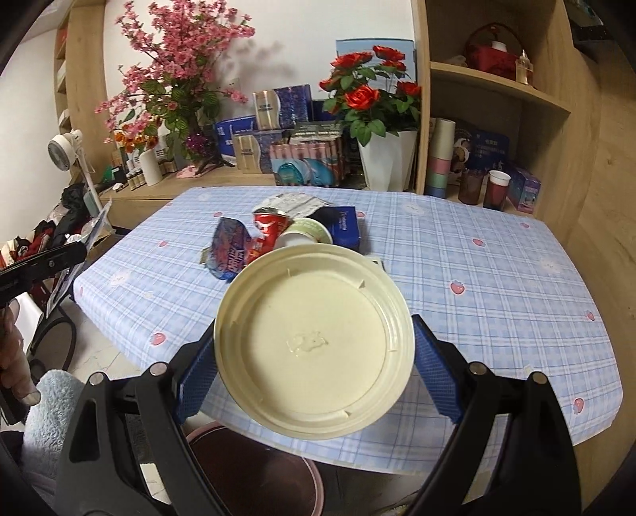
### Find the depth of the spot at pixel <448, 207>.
Depth: 54.3 cm.

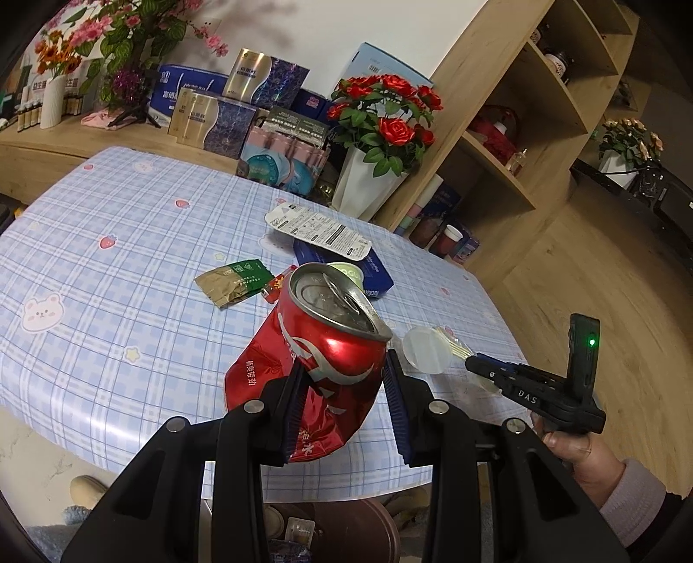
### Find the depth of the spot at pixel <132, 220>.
Depth: 29.7 cm.

